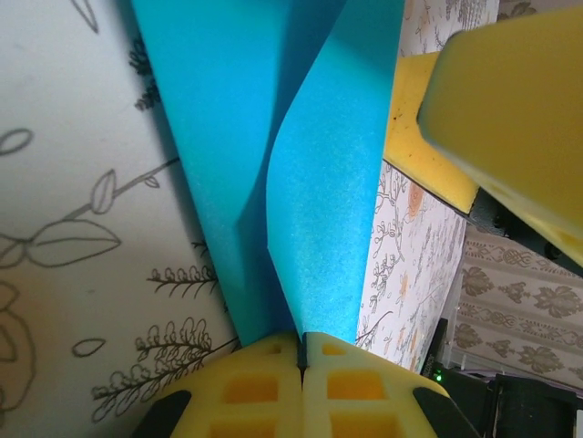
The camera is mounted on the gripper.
Relative to where the gripper currently aims, the long blue strip near <231, 61> lies 12 millimetres left and 70 millimetres up.
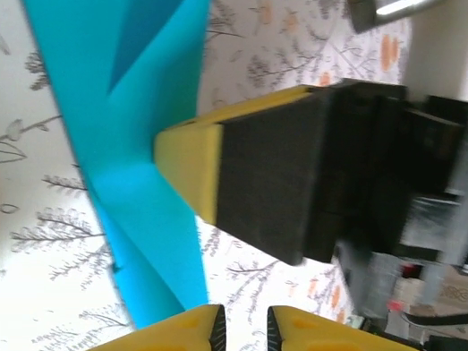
Relative to where the gripper currently aims, the long blue strip lies 44 millimetres left and 67 millimetres up.
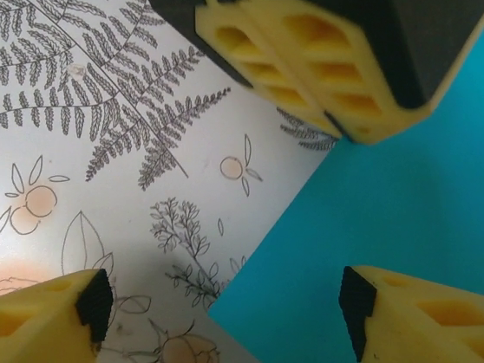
Relative to where the gripper currently aims, the paper near <101, 146> lies 44 millimetres left and 23 millimetres up.
